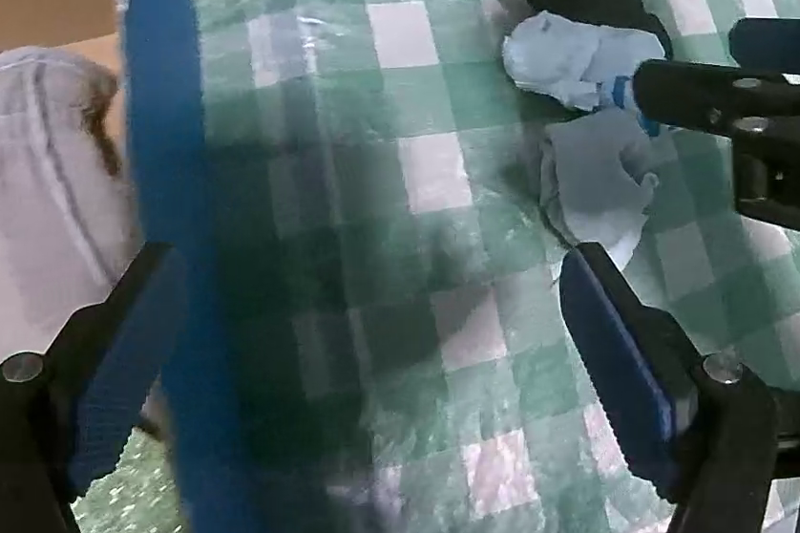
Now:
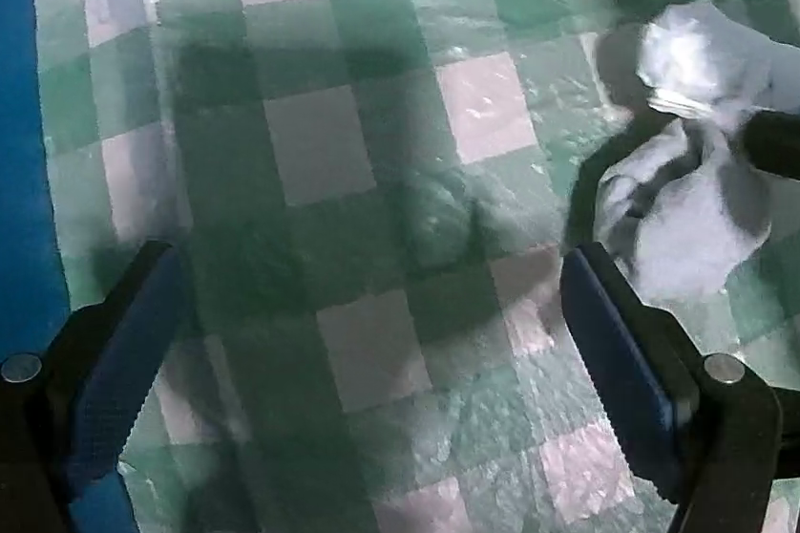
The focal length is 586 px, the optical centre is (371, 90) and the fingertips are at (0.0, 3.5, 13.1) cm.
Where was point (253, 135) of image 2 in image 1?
[389, 162]
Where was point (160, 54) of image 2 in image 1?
[320, 98]
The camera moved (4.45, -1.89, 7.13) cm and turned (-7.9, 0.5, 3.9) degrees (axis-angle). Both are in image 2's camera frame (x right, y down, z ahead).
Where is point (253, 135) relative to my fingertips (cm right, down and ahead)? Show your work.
Same point in image 1: (389, 162)
Lens distortion: small
Corrected for the turn = (389, 162) rotated by (7.9, -0.5, -3.9) degrees = (386, 80)
Parallax in x = 386 - 253 = 133 px
Pixels from centre = 386 - 371 = 15 px
Depth = (focal length * move right - pixels from centre * move ahead) / parallax = (586 * 4.45 - 15 * 7.13) / 133 = (2607.7 - 106.95) / 133 = 2500.75 / 133 = 18.8 cm
Right of the camera = (x - centre x) * depth / focal length = (253 - 371) * 18.8 / 586 = -3.8 cm
Down from the camera = (y - centre y) * depth / focal length = (135 - 90) * 18.8 / 586 = 1.4 cm
From the fingertips = (right, down, depth) - fingertips = (-3.8, 1.4, 18.8) - (0.0, 3.5, 13.1) = (-3.8, -2.1, 5.7) cm
Between the fingers? no
